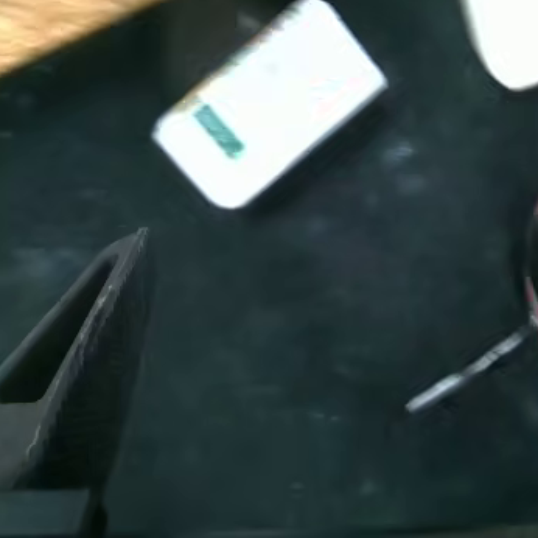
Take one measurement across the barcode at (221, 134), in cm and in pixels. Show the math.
Real size ≈ 2.2 cm
Edge pixels: (199, 108), (238, 154)
Size in the image = √((238 - 199)² + (154 - 108)²) = 60 px
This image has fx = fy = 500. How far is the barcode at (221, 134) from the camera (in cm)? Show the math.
Depth = focal length · real size / size in the image = 500 · 2.2 / 60 = 18.3 cm
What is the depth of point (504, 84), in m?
0.238
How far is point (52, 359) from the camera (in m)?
0.082
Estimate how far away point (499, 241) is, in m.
0.246
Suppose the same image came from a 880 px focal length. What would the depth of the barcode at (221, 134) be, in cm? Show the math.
Depth = focal length · real size / size in the image = 880 · 2.2 / 60 = 32.3 cm
